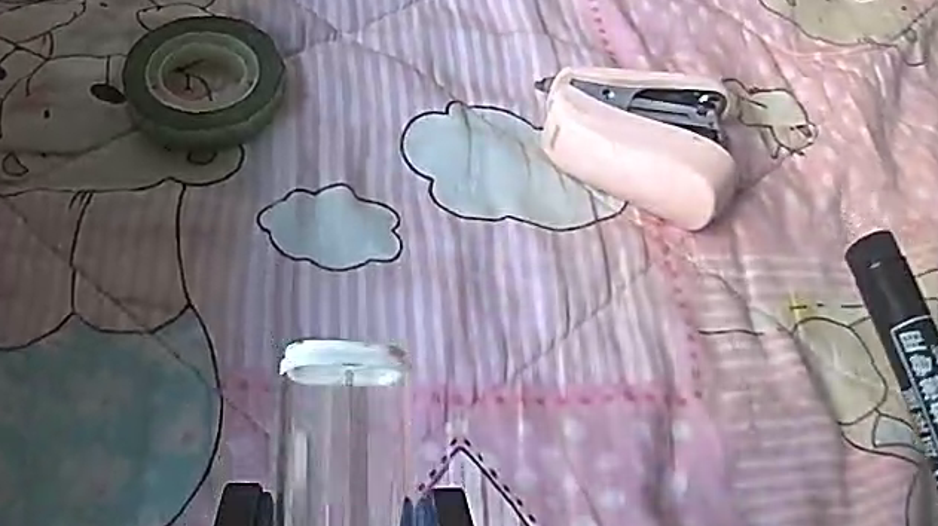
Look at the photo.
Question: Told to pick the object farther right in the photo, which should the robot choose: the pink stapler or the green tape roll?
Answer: the pink stapler

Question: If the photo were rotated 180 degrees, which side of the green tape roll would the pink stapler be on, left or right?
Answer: left

